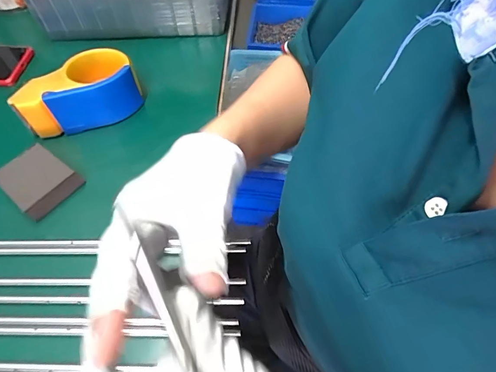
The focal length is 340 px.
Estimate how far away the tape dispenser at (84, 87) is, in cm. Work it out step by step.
Edge pixels: (20, 118), (135, 72)
Actual size ≈ 15.2 cm
Size in the image = sqrt((135 - 20)^2 + (118 - 72)^2) = 124 px
Distance from the camera = focal length * actual size / size in the image = 340 * 15.2 / 124 = 41.7 cm
